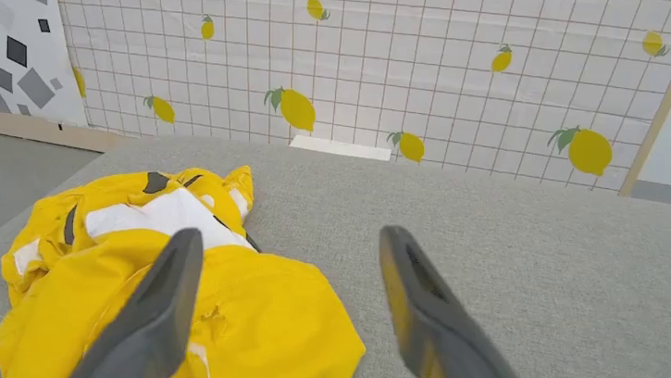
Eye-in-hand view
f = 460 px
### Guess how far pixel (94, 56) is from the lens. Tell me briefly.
The depth is 1033 mm.

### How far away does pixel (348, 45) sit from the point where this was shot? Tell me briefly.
It's about 928 mm away.

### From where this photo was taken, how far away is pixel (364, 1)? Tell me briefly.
Depth: 883 mm.

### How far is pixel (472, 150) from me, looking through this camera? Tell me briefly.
I'd say 994 mm.

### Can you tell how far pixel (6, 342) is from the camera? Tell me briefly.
Somewhere near 221 mm.

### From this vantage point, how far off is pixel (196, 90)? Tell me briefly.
I'd estimate 1030 mm.

